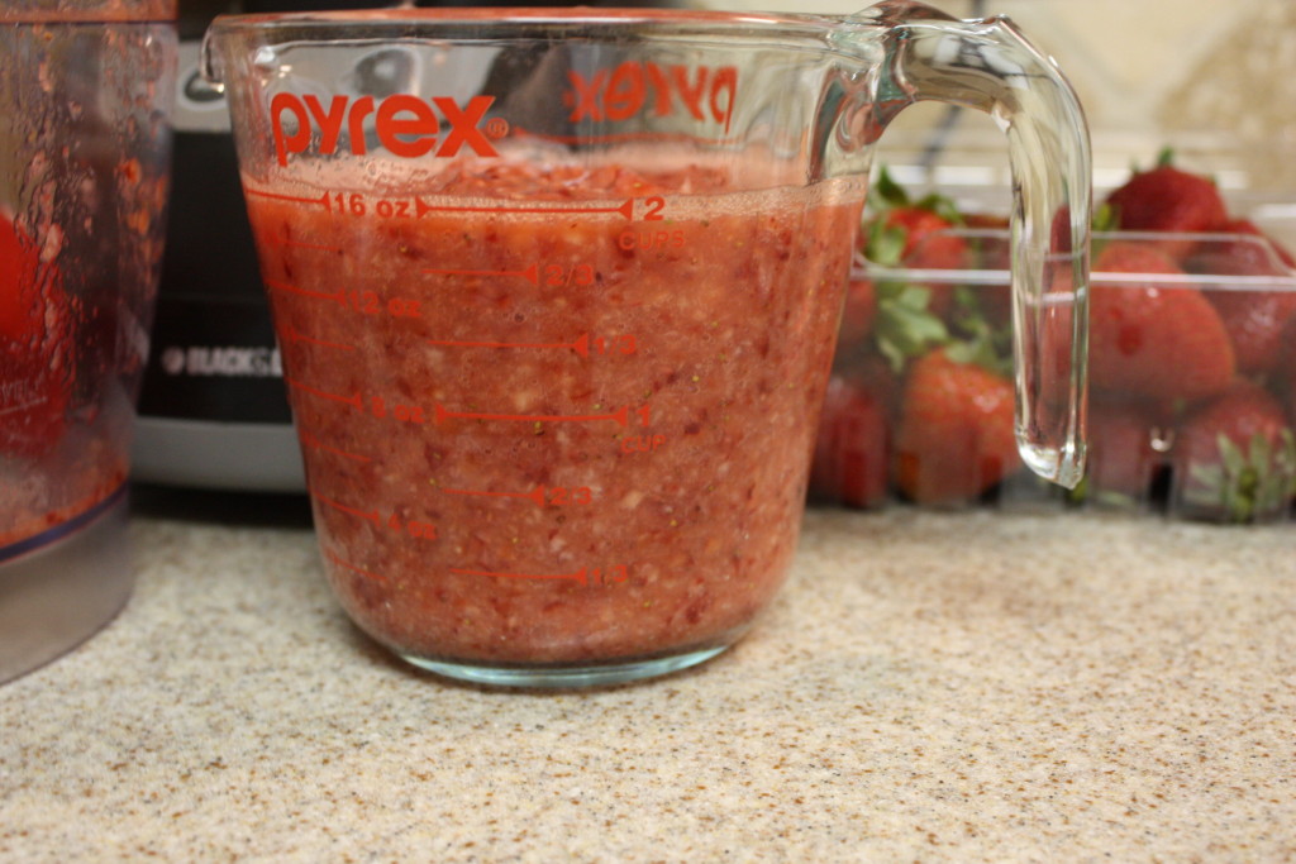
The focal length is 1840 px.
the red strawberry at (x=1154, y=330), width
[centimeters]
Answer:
roughly 4.0 cm
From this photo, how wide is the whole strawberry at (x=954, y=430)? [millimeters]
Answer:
roughly 35 mm
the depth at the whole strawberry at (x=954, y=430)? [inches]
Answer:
roughly 16.7 in
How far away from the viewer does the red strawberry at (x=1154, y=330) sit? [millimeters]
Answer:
roughly 414 mm
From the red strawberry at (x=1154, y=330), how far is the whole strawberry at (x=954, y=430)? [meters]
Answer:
roughly 0.050 m
